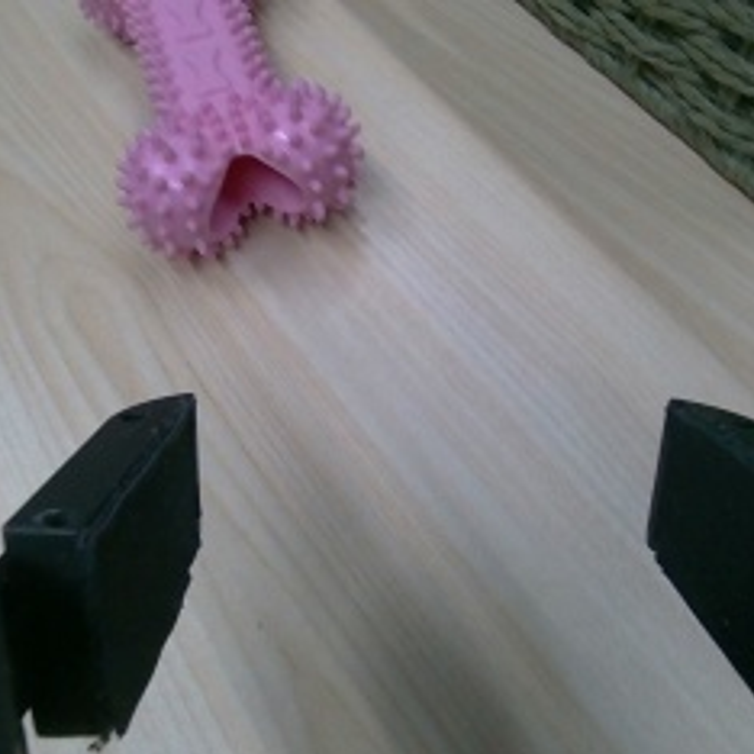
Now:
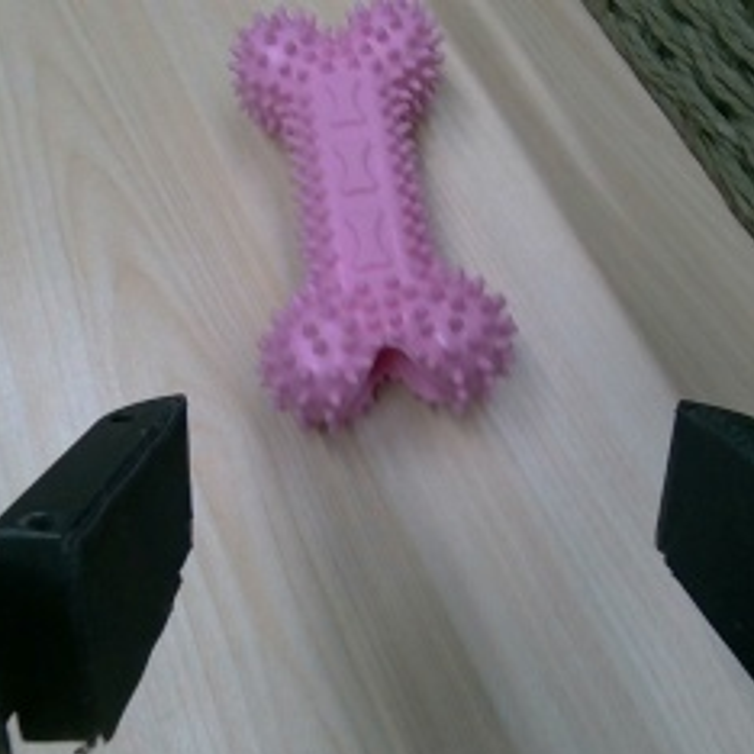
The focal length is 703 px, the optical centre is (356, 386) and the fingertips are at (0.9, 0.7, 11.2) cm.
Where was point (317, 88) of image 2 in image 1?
out of view
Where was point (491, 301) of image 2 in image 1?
[328, 100]
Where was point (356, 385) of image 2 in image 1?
[210, 188]
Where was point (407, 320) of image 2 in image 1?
[251, 124]
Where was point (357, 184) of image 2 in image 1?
[192, 31]
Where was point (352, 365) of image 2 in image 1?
[204, 170]
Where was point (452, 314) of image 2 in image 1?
[291, 109]
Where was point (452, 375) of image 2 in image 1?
[301, 163]
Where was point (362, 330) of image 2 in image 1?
[209, 139]
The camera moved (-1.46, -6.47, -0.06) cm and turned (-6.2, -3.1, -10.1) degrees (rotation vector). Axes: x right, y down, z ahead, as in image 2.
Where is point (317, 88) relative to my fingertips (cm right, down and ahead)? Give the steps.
Match in image 1: out of view, so can't triangulate
Depth: about 17.8 cm
Right of the camera = (x - centre x) * depth / focal length = (317 - 356) * 17.8 / 703 = -1.0 cm
Down from the camera = (y - centre y) * depth / focal length = (88 - 386) * 17.8 / 703 = -7.5 cm
Offset = (right, down, depth) - fingertips = (-1.0, -7.5, 17.8) - (0.9, 0.7, 11.2) = (-1.9, -8.2, 6.6) cm
Would closing now pinch that exact spot? no
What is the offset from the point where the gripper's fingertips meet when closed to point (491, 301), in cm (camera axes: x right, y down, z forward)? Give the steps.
Match in image 1: (328, 100)
Lens distortion: small
Without the rotation = (328, 100) rotated by (6.2, 3.1, 10.1) degrees = (426, 10)
Parallax in y = 10 - 301 = -291 px
Pixels from centre = 10 - 386 = -376 px
Depth = (focal length * move down - pixels from centre * move ahead) / parallax = (703 * (-6.47) - (-376) * (-0.06)) / (-291) = (-4548.41 - 22.56) / (-291) = -4570.97 / (-291) = 15.7 cm
Right of the camera = (x - centre x) * depth / focal length = (491 - 356) * 15.7 / 703 = 3.0 cm
Down from the camera = (y - centre y) * depth / focal length = (301 - 386) * 15.7 / 703 = -1.9 cm
Offset = (right, down, depth) - fingertips = (3.0, -1.9, 15.7) - (0.9, 0.7, 11.2) = (2.1, -2.6, 4.5) cm
Would closing now pinch that exact spot? no
